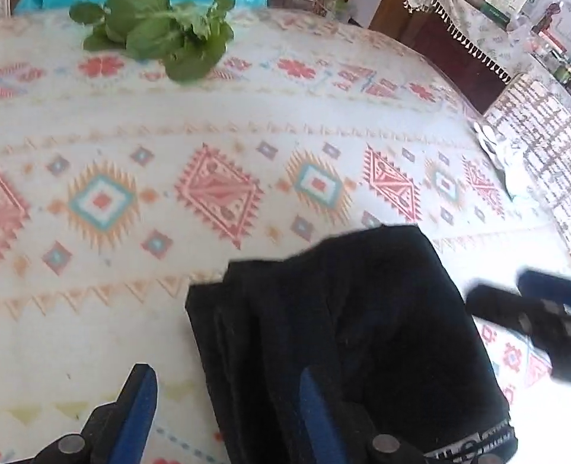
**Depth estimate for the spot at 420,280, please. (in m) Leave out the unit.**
0.209

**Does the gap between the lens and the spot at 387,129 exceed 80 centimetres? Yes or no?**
no

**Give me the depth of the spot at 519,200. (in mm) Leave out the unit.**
487

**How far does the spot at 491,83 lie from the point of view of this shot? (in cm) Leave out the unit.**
136.6

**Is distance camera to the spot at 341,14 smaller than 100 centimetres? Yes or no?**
no

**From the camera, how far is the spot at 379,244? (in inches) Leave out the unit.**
8.5

